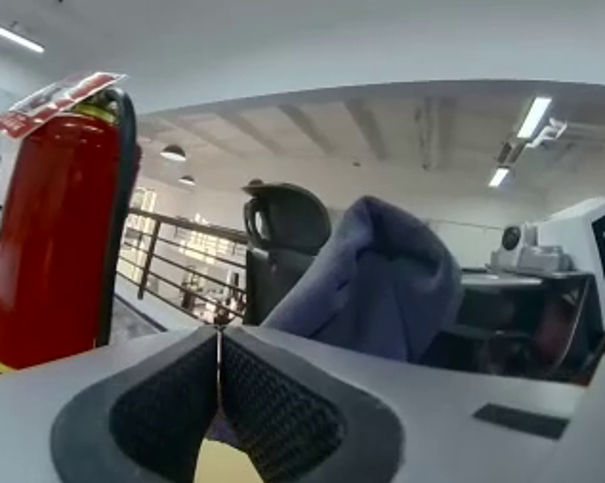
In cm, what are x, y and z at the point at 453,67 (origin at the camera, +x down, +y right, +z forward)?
(-109.0, 107.5, 171.4)

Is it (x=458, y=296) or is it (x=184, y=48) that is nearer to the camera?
(x=458, y=296)

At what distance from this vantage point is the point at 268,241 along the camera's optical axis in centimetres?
74.2

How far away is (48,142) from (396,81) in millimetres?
2158

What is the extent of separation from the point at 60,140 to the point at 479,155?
5.922 metres

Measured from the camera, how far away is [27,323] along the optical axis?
18.1 centimetres

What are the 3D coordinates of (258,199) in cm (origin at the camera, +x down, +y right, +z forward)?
(-10.5, -10.8, 72.0)

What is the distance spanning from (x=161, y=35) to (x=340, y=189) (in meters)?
4.071

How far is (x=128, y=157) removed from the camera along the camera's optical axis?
19.5 centimetres

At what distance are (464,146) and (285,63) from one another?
4.021m

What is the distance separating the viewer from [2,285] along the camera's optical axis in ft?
0.569

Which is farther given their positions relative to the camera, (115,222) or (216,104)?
(216,104)

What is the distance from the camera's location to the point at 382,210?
156 millimetres

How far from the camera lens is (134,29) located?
3042 millimetres

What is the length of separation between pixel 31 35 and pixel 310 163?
5.580m

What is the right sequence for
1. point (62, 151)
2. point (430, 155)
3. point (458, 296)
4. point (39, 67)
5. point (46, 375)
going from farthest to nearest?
point (430, 155), point (39, 67), point (62, 151), point (458, 296), point (46, 375)

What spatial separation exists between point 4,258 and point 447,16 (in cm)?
260.3

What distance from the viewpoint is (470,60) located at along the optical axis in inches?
65.70

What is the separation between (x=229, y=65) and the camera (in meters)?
2.378

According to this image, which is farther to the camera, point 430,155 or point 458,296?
point 430,155

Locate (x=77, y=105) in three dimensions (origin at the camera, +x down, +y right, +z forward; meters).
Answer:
(-0.126, -0.209, 0.197)

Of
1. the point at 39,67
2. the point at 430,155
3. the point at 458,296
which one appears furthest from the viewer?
the point at 430,155

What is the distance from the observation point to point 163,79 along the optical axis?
2.738 meters
